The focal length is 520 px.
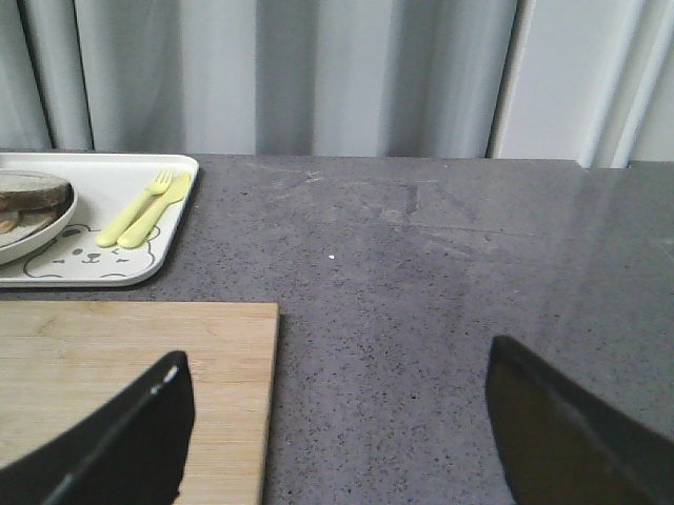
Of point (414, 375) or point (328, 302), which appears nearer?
point (414, 375)

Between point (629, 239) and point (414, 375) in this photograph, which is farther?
point (629, 239)

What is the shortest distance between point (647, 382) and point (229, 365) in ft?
1.013

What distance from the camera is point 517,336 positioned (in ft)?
1.399

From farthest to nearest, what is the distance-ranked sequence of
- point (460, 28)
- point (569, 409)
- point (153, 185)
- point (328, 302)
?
point (460, 28) > point (153, 185) > point (328, 302) > point (569, 409)

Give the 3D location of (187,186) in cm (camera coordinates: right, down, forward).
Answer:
(-16.8, -6.2, 60.0)

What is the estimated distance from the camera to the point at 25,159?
2.131 feet

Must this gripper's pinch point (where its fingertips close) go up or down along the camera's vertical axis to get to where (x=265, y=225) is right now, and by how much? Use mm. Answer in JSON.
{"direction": "up", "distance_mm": 48}

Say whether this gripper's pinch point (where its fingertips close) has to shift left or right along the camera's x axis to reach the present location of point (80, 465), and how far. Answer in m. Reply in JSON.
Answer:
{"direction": "left", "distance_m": 0.038}

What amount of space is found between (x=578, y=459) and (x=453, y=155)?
681 millimetres

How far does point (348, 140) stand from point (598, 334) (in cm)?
41.1

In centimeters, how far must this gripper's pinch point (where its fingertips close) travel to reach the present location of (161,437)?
4.0

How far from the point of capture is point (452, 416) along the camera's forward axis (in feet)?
1.173

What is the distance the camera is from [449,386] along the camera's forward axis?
379 mm

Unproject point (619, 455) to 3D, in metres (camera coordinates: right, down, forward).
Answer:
(0.038, 0.029, 0.070)

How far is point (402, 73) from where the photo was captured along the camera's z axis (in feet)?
2.196

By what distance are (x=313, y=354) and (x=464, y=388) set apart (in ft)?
0.378

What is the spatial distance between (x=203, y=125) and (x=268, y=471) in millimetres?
518

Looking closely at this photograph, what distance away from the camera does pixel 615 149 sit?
0.698 meters

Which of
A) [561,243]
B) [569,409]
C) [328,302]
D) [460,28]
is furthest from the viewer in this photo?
[460,28]

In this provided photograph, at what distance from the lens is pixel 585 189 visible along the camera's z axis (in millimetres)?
653

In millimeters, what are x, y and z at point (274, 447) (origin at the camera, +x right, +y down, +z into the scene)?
(-38, 132, 331)

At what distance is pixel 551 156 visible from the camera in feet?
2.361

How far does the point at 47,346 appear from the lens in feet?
1.234

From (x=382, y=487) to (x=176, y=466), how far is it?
24.0cm

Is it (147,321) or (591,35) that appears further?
(591,35)

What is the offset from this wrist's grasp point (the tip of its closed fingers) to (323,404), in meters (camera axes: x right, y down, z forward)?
(-0.010, 0.082, 0.244)
